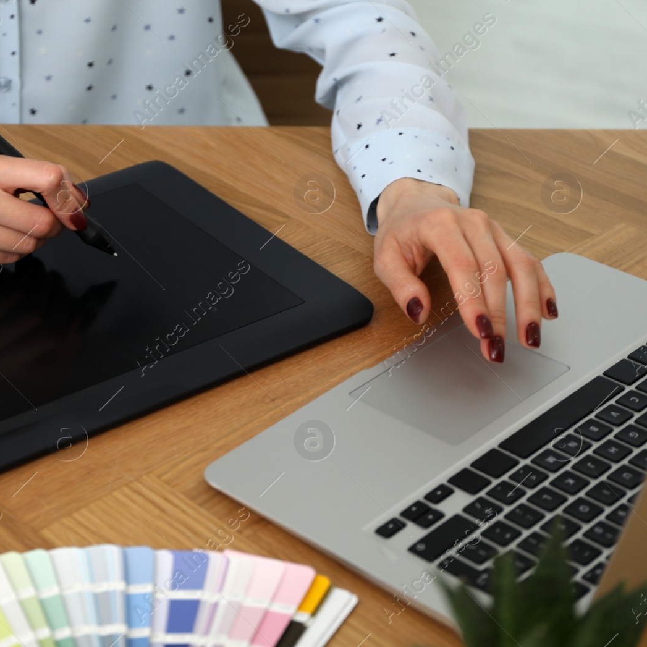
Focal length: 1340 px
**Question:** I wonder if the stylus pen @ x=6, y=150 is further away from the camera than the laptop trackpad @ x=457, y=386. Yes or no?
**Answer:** Yes

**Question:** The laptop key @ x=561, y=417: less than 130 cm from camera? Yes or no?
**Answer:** Yes

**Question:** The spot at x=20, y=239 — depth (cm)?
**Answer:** 81.4 cm

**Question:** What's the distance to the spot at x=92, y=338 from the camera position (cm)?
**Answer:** 77.1 cm

